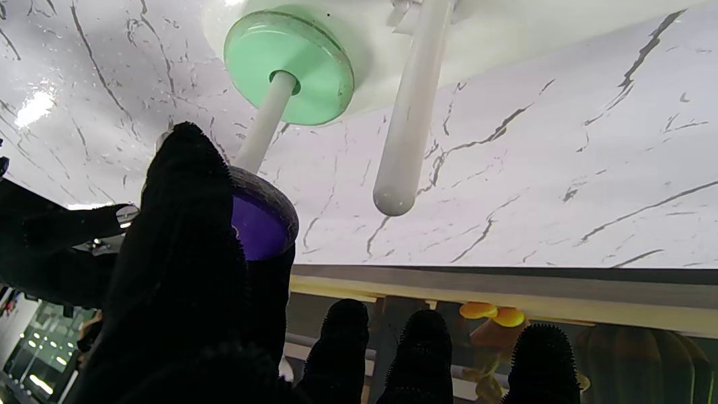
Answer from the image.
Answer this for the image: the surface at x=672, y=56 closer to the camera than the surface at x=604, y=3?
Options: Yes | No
No
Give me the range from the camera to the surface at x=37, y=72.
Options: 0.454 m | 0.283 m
0.283 m
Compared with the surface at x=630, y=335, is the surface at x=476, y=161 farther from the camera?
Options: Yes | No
No
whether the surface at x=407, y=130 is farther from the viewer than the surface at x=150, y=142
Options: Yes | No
No
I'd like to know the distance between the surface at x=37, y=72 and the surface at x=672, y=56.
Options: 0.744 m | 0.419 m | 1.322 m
0.419 m
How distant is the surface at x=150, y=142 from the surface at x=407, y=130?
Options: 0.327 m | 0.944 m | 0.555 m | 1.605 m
0.327 m
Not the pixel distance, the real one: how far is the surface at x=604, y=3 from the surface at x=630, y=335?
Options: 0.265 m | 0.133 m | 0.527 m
0.527 m
